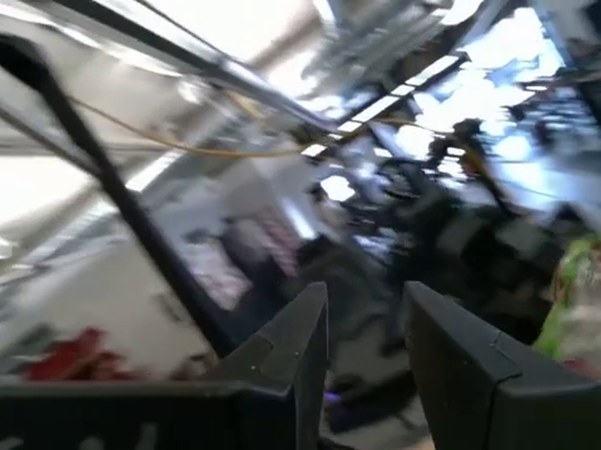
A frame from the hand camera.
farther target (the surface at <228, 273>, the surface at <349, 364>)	surface at <228, 273>
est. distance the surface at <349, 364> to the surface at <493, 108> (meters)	4.7
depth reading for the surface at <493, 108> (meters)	4.9
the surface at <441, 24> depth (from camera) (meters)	4.8
